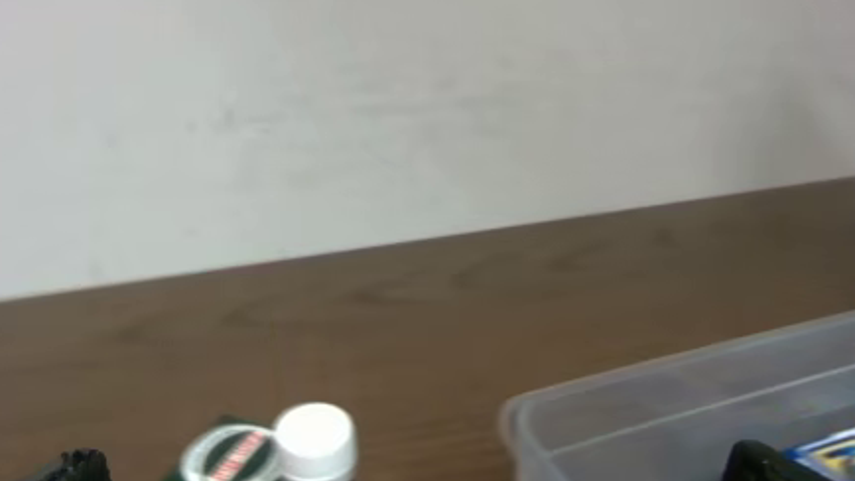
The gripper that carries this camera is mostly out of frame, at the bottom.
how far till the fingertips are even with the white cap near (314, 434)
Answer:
11.2 cm
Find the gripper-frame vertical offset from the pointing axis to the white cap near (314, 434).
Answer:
9.2 cm down
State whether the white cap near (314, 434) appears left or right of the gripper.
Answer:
left
